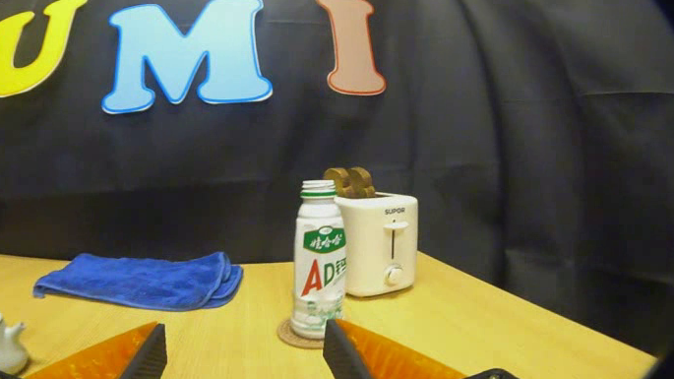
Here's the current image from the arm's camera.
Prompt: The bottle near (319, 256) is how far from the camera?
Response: 12.6 inches

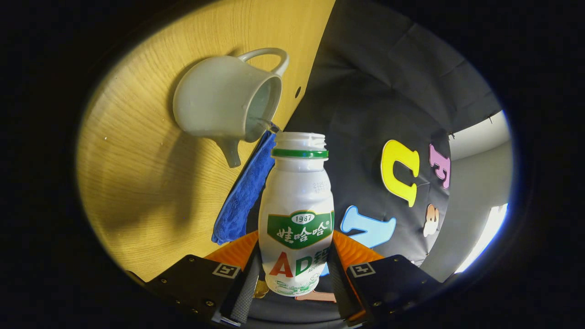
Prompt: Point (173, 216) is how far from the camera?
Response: 5.0 inches

